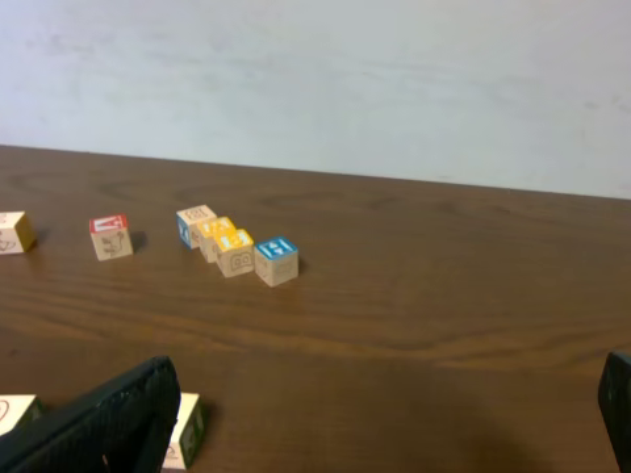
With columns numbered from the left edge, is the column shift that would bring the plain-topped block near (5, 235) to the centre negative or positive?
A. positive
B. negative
A. positive
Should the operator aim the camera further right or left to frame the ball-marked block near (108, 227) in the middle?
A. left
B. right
A. left
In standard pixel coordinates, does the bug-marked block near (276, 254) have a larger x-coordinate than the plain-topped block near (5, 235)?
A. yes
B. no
A. yes
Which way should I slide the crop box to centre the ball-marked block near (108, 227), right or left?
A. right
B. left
B. left
